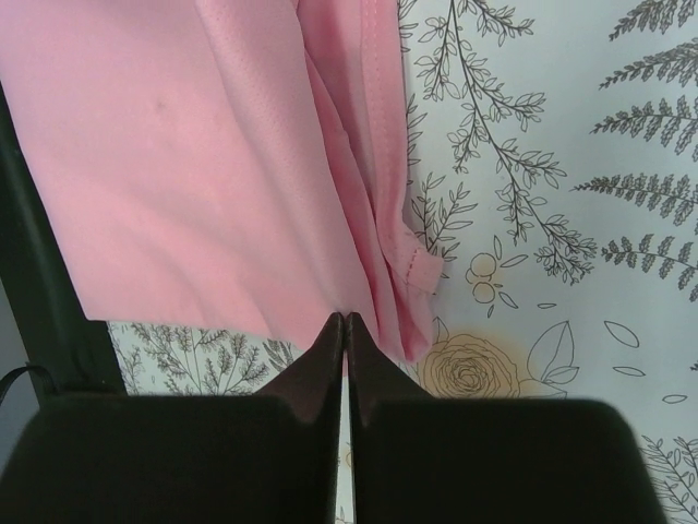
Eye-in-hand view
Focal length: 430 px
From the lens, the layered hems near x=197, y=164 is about 0.179 m away.
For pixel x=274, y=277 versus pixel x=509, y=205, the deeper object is pixel x=274, y=277.
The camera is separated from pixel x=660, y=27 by 0.116 m.
